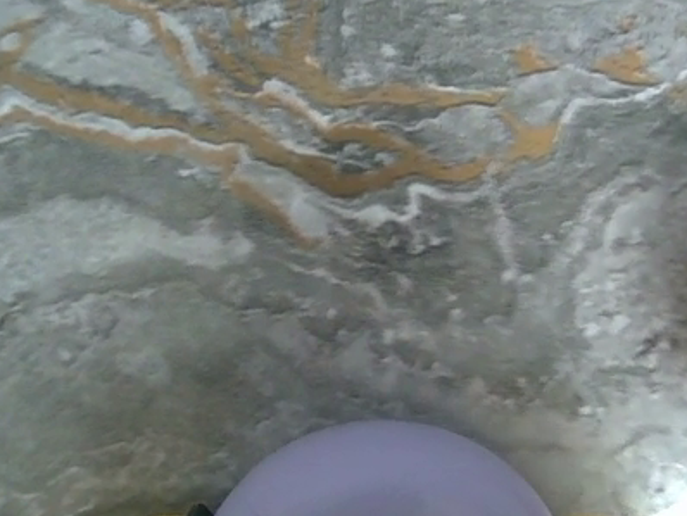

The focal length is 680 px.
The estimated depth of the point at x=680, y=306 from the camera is 0.091 metres.
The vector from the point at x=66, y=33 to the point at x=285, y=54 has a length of 0.028 metres.
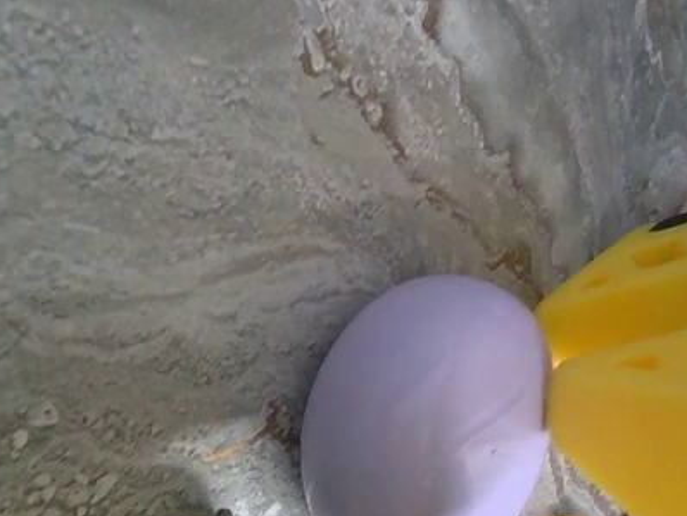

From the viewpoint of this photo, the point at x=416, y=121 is 0.111 metres away.
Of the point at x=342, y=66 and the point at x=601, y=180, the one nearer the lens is the point at x=342, y=66.
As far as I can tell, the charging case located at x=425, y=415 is 0.091 metres from the camera.
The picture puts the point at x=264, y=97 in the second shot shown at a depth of 0.091 metres.
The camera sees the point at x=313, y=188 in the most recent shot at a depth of 0.099 metres.
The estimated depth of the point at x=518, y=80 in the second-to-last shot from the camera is 0.089 metres.
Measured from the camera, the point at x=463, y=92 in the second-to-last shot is 0.089 metres away.
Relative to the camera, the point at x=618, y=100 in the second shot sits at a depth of 0.154 metres.
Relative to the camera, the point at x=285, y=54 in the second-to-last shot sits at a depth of 0.089 metres.
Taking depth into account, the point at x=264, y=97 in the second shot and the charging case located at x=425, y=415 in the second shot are 0.048 metres apart.
